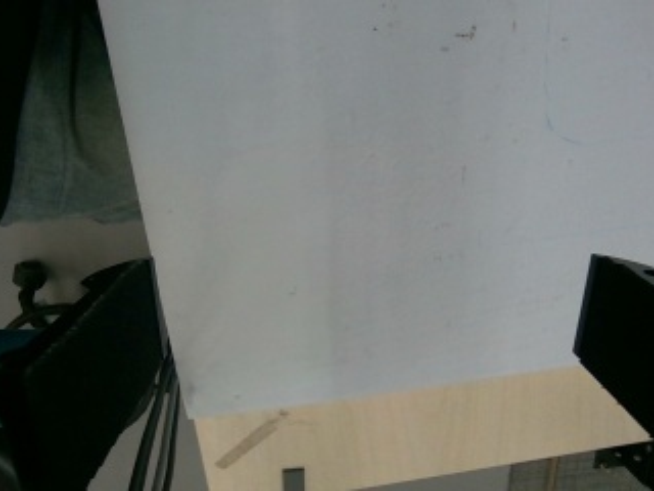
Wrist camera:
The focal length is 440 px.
Q1. Based on this photo, what's the distance between the spot at pixel <99, 303> and the bare white sheet at <377, 185>, in centimeters? Don't guess: give "skip" if it isn't shown.
A1. 26.6 centimetres

Q2. Which of these two is further from the camera: the spot at pixel <84, 248>, the spot at pixel <426, 76>?
A2. The spot at pixel <84, 248>

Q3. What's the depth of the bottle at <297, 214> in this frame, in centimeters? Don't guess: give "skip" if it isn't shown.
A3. skip

Q4. How far back from the lens is the spot at pixel <493, 95>, in centimeters?
A4. 31.4 centimetres

